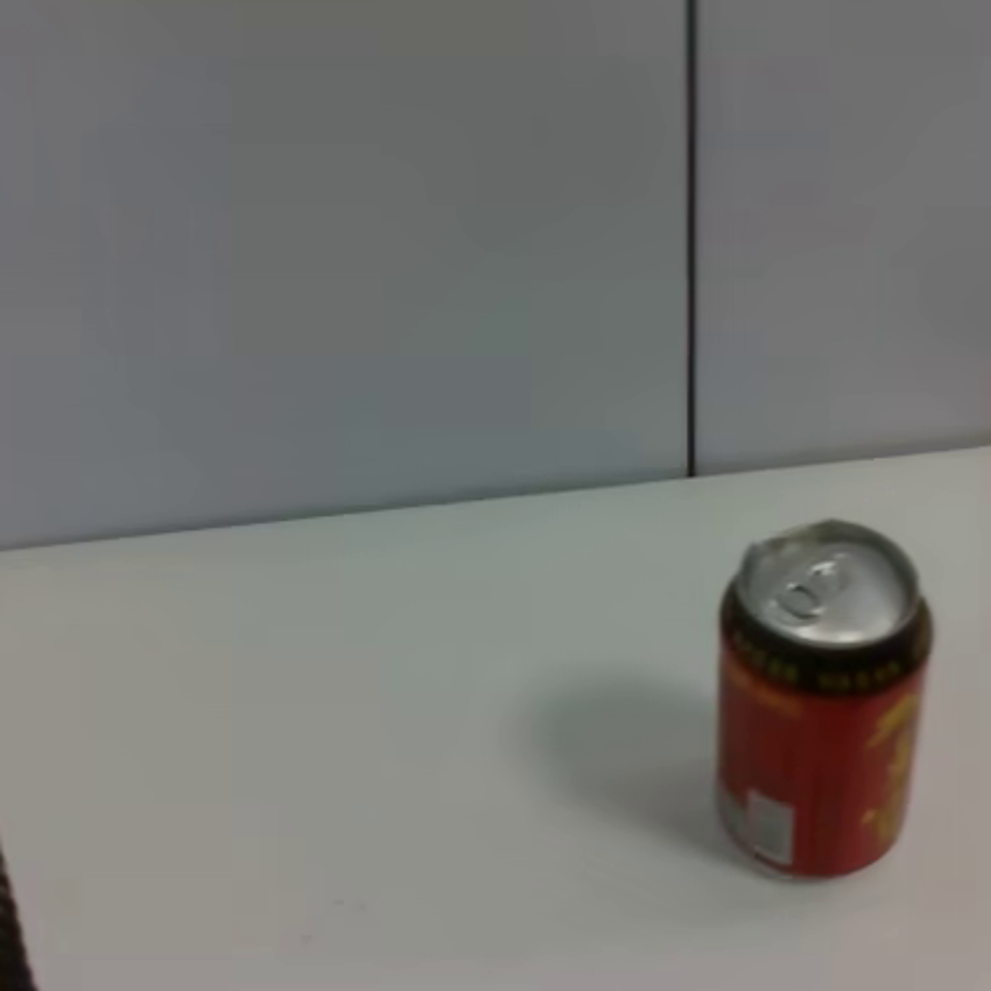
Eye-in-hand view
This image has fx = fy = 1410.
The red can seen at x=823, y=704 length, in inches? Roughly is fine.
That's around 5 in.
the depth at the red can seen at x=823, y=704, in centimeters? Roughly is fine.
Its depth is about 40 cm.
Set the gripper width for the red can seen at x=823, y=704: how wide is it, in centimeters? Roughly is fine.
It's about 6 cm across.
